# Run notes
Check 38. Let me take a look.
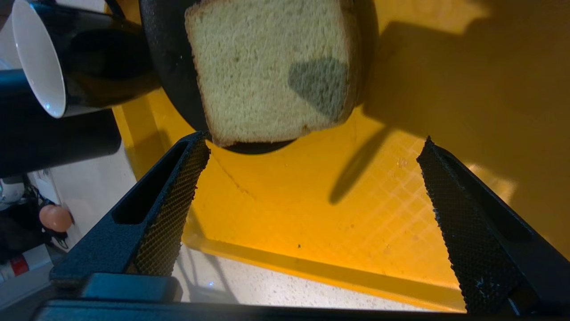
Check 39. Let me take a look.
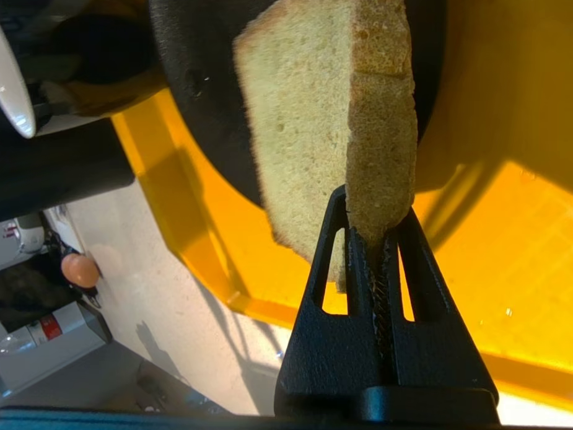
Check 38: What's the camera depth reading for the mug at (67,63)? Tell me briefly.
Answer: The depth is 21cm.
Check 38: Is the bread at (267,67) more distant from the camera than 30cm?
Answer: No.
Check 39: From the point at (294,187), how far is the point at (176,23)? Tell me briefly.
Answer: The distance is about 13cm.
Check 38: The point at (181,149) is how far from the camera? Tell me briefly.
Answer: Roughly 10cm.
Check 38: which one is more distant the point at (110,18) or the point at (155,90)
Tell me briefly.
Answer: The point at (155,90) is farther.
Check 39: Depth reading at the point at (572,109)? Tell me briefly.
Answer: 12cm, roughly.
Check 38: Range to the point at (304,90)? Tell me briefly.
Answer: Estimated at 16cm.
